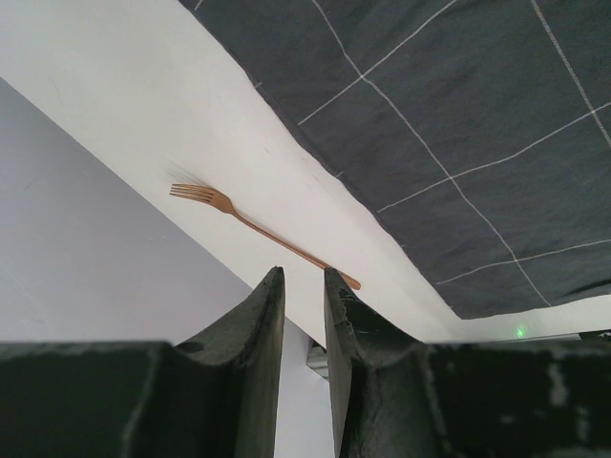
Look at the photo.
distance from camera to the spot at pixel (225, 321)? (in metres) 0.092
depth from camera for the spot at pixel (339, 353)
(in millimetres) 78
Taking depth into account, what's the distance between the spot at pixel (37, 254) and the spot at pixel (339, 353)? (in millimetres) 420
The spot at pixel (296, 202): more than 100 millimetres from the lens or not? Yes
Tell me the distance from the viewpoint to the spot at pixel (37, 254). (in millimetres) 383
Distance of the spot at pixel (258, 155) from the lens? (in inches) 12.3
